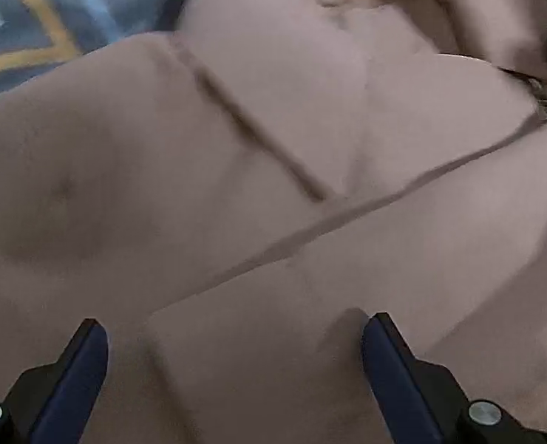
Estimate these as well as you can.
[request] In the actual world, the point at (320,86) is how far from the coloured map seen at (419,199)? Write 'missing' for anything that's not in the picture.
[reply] missing
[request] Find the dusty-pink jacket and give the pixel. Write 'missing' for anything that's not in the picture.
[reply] (379,180)
